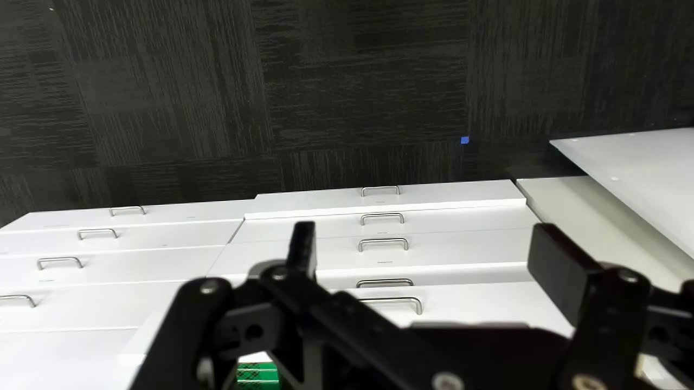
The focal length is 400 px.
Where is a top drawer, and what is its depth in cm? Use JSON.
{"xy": [468, 194], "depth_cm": 111.2}
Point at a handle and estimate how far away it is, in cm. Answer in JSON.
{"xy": [370, 240], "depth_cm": 91.2}
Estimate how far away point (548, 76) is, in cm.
117.6
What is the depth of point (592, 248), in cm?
82.5
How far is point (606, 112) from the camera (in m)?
1.207
